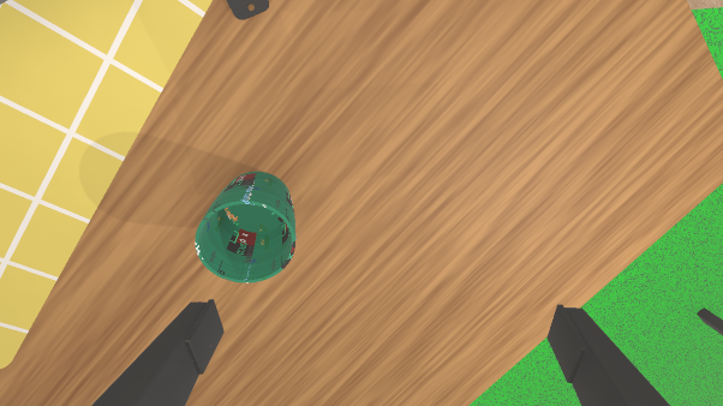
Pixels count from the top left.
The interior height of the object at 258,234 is 5.3 centimetres.
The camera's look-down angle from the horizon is 63 deg.
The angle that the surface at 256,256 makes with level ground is 87 deg.
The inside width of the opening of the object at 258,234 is 5.2 centimetres.
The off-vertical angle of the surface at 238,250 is 4 deg.
